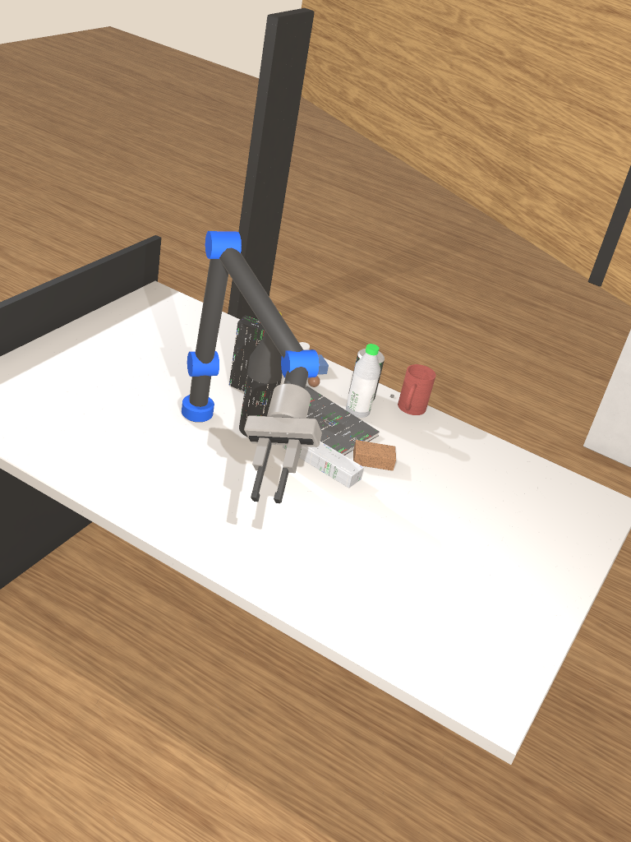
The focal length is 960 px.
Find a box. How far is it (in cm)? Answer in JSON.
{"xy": [332, 464], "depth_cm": 205.9}
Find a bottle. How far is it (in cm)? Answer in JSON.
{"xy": [364, 383], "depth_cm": 223.2}
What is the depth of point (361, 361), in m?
2.22
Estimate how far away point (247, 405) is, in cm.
210.5
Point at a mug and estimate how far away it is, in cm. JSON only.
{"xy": [416, 390], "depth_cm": 229.4}
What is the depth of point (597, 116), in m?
4.86
